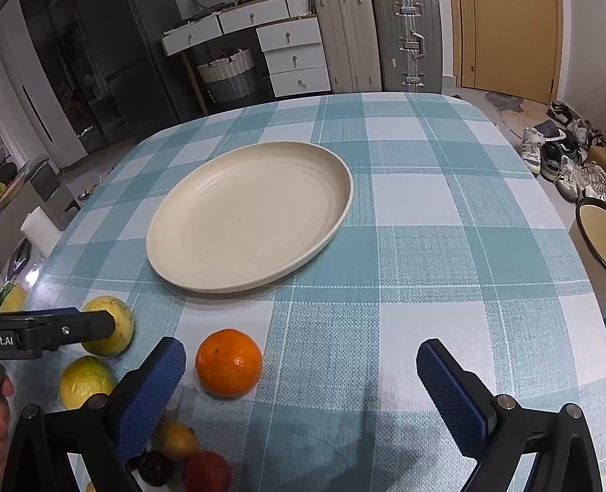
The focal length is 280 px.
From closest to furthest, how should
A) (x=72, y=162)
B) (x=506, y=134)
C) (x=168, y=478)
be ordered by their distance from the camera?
(x=168, y=478) → (x=506, y=134) → (x=72, y=162)

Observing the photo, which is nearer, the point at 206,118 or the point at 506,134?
the point at 206,118

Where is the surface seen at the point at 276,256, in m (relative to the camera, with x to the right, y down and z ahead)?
(-0.021, 0.008, 0.220)

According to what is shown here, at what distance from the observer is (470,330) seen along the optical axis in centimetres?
15.2

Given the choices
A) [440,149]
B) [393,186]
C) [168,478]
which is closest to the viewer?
[168,478]

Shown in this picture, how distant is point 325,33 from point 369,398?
1.59 metres

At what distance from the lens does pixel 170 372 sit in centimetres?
9.0

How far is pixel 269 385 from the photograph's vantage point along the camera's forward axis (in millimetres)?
156

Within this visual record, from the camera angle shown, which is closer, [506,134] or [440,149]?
[440,149]

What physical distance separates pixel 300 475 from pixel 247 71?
181.8 cm

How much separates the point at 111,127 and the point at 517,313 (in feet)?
8.90

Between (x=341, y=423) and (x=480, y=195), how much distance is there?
0.757 ft

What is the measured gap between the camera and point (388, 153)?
29.5 centimetres

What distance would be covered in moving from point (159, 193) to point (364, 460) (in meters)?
0.37

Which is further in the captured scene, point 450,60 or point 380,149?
point 450,60

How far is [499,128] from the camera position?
1.13 metres

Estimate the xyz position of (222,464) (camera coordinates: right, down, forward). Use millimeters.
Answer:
(-43, 114, 111)

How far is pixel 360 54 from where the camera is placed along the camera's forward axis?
4.020 feet

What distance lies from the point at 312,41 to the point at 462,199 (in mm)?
1446

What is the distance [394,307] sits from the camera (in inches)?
6.91

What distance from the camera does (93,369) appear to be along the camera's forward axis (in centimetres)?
14.2

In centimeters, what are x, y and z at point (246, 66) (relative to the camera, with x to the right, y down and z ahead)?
(-33.4, -108.4, 141.9)

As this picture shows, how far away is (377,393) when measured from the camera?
0.463 ft
